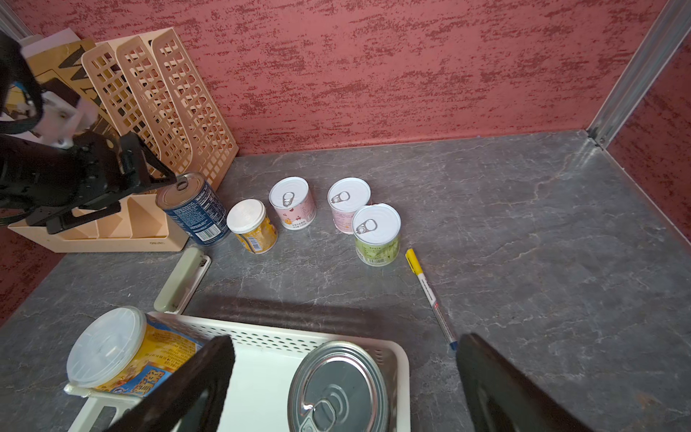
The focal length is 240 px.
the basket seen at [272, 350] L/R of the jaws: Left
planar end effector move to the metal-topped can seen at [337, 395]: 5mm to the left, 137mm down
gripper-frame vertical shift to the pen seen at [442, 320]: 177mm down
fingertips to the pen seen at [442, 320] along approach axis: 167mm
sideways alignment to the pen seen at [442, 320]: 133mm to the right
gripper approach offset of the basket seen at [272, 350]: 152mm
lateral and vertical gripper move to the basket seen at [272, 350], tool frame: 95mm to the left, 214mm down
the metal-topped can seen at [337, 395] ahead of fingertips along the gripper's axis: 58mm
